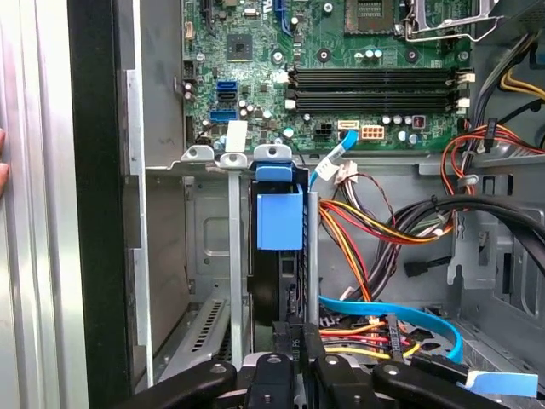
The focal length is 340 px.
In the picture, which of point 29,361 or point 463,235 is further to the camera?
point 29,361

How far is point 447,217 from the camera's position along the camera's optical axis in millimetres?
271

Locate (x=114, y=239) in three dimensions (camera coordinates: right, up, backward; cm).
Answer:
(-6.8, -1.3, -14.3)

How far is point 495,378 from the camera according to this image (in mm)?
115

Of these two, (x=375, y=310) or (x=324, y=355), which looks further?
(x=375, y=310)

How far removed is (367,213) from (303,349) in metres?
0.17

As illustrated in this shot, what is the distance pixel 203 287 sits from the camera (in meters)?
0.32

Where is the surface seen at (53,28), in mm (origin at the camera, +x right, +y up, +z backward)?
(-203, 167, -307)

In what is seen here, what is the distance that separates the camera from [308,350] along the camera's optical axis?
0.12 metres

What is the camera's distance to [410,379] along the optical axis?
10.1 cm

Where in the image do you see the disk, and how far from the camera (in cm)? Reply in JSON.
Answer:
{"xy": [280, 220], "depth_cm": 15.8}

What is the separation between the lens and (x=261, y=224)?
158 millimetres

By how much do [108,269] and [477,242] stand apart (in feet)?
0.84

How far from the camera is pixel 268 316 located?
166 millimetres

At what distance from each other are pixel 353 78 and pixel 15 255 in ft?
1.17

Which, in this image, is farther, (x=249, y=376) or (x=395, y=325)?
(x=395, y=325)

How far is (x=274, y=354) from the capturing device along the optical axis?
12.2cm

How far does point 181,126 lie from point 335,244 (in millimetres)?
177
